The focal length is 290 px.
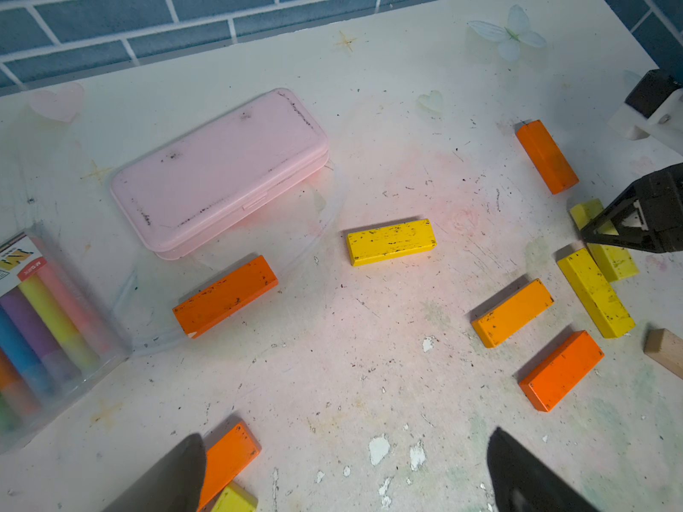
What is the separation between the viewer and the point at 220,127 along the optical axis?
292 mm

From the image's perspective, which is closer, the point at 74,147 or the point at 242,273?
the point at 242,273

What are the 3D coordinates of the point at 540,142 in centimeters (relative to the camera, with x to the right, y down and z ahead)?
(23.8, -12.5, 34.6)

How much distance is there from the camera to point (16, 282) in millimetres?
240

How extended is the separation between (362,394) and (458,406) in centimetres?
9.2

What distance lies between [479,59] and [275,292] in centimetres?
40.1

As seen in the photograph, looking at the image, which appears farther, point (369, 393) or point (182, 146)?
point (182, 146)

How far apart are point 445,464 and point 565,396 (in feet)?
0.46

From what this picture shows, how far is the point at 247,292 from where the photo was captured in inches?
10.25

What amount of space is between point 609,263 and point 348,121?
0.33 metres

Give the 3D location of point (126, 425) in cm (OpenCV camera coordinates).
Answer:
(-17.5, 13.0, 23.0)

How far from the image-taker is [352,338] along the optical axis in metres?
0.27

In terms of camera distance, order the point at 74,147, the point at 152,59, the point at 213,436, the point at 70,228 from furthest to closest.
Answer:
1. the point at 152,59
2. the point at 74,147
3. the point at 70,228
4. the point at 213,436

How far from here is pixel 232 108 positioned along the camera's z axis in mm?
337

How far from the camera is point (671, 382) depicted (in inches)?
11.44

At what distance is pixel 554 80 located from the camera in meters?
0.41

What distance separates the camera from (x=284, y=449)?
0.23 meters
